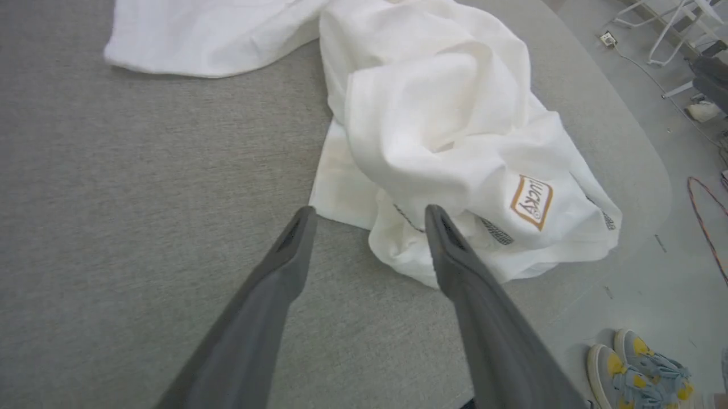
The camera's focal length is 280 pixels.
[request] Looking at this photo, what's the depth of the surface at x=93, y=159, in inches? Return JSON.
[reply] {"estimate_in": 4.9}
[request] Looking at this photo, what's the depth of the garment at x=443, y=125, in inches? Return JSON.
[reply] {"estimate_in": 6.0}
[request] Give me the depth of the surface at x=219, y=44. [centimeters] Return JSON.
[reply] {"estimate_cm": 16.9}
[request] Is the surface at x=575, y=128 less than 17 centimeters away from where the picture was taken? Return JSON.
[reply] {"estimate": false}
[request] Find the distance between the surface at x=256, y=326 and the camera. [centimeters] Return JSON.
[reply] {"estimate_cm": 6.2}
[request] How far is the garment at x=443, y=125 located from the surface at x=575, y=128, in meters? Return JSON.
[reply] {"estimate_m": 0.282}
